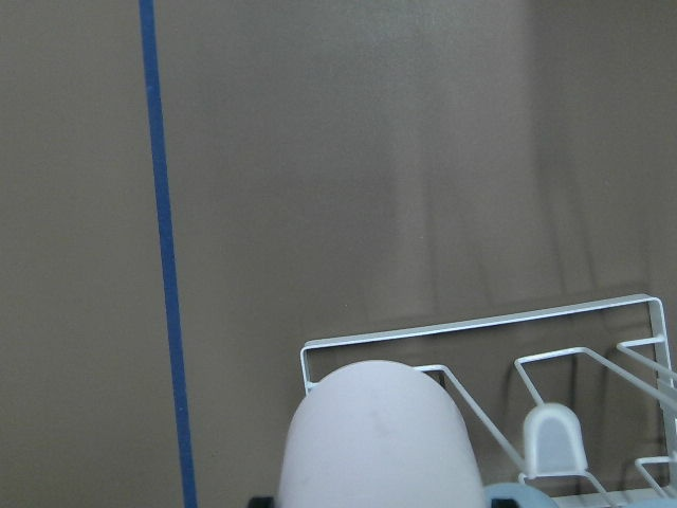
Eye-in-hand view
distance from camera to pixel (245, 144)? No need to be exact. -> about 33 cm
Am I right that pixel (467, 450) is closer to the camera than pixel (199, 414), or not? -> yes
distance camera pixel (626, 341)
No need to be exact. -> about 31 cm
